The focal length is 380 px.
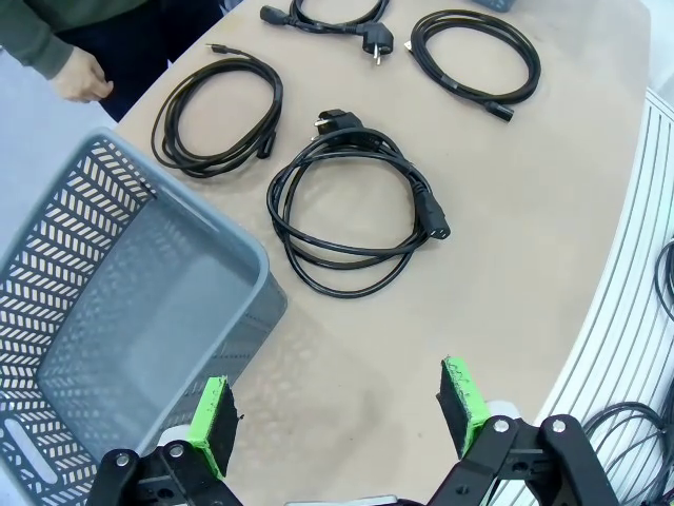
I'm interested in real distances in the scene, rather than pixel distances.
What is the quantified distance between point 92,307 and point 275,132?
0.922ft

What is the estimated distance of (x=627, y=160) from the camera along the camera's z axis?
0.377 meters

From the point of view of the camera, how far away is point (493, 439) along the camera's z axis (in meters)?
0.086

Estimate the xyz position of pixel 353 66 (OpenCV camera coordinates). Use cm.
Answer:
(1.1, -24.7, 41.2)

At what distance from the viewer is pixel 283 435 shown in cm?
32.4

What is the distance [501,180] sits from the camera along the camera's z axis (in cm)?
37.3

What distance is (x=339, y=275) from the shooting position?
355 mm

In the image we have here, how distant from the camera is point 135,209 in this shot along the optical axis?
368 mm

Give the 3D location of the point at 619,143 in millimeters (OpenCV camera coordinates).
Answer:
(358, -167, 382)

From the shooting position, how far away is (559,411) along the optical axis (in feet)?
1.476

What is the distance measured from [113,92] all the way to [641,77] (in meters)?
0.982

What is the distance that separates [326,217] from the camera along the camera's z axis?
369 mm

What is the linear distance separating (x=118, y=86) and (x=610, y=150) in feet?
2.841

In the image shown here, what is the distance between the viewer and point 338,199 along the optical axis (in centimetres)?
37.3

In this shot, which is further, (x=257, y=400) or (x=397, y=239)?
(x=397, y=239)

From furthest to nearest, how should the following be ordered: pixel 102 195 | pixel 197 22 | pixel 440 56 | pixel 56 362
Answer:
pixel 197 22
pixel 440 56
pixel 56 362
pixel 102 195

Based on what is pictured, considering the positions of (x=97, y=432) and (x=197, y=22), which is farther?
(x=197, y=22)

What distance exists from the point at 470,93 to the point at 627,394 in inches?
19.43

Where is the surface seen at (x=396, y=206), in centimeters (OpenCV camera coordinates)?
(5.2, -6.6, 36.9)

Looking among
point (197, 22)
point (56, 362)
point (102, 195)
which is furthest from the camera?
point (197, 22)

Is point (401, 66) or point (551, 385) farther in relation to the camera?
point (401, 66)

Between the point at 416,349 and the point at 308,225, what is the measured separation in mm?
157

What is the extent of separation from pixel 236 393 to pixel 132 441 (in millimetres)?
132
